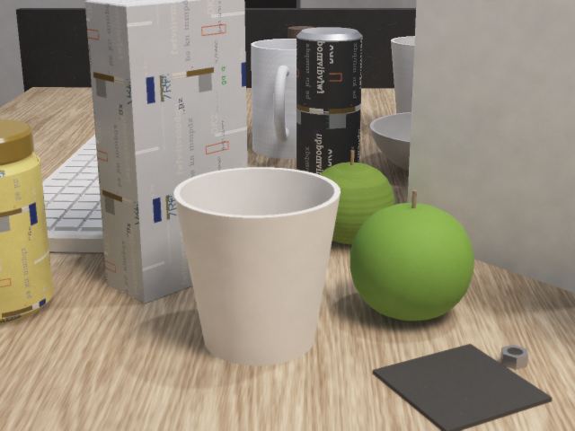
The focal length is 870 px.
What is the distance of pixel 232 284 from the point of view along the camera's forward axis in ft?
1.425

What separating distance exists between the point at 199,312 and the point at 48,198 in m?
0.252

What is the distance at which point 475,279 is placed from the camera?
1.842 ft

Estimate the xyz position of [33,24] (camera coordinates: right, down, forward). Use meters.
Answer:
(-0.337, -0.253, 1.155)

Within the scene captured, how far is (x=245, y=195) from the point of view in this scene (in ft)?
1.626

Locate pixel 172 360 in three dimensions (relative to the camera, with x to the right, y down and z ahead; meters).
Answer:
(-0.061, 0.077, 0.461)

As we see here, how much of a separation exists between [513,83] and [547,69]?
0.026 metres

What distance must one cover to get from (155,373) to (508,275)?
247mm

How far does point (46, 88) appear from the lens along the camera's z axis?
1175 millimetres

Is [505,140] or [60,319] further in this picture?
[505,140]

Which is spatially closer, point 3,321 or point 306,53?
point 3,321

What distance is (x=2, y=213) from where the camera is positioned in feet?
1.566

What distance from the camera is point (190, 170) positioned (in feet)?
1.731

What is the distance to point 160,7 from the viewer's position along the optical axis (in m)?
0.485

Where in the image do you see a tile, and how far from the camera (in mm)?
(461, 388), 429 mm

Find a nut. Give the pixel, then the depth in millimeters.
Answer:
[514, 356], 450 millimeters

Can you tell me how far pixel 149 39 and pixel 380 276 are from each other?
0.600 ft

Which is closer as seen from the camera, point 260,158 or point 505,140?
point 505,140

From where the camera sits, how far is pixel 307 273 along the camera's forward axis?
441 millimetres
